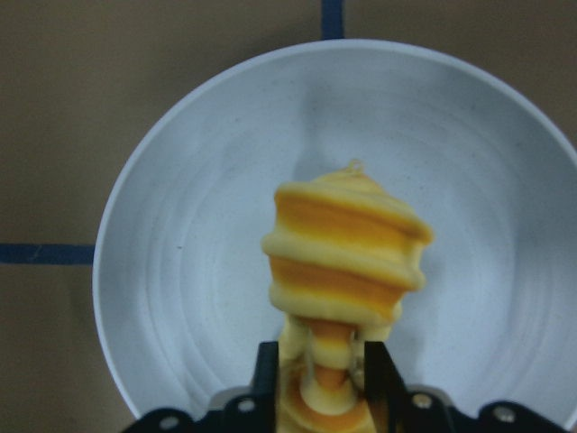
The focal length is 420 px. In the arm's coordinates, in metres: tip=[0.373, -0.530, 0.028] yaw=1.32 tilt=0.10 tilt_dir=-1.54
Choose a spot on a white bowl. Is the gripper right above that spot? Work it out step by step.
White bowl: at (449, 139)
Where the gripper would land: (321, 367)
Gap right in the picture ≈ 0.052 m
Gap up in the picture ≈ 0.084 m
Picture right, in the arm's axes = (cos(yaw), sin(yaw)) = (cos(1.32), sin(1.32)) = (0.248, 0.969)
Picture up, in the arm's axes = (-sin(yaw), cos(yaw)) = (-0.969, 0.248)
Move = gap right · picture right + gap up · picture up = 0.052 · (0.248, 0.969) + 0.084 · (-0.969, 0.248) = (-0.068, 0.071) m
Target = tip + move = (0.373, -0.530) + (-0.068, 0.071) = (0.305, -0.459) m
Length of the move = √((-0.068)² + 0.071²) = 0.098 m
Lined up (within 0.02 m)? 0.098 ≥ 0.02, so no
